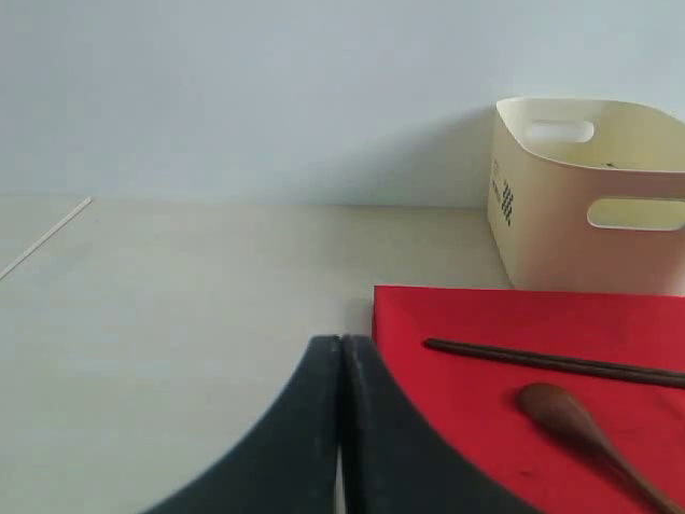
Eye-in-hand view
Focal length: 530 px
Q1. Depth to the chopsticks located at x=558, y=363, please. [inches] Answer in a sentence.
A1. Relative to the camera, the chopsticks located at x=558, y=363 sit at a depth of 16.3 inches.

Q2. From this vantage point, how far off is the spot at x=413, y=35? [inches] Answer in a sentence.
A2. By my estimate, the spot at x=413, y=35 is 23.3 inches from the camera.

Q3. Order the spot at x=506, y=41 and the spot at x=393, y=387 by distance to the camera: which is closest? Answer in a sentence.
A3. Of the spot at x=506, y=41 and the spot at x=393, y=387, the one in front from the camera's view is the spot at x=393, y=387.

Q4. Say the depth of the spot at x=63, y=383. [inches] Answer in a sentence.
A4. The spot at x=63, y=383 appears at a camera distance of 16.2 inches.

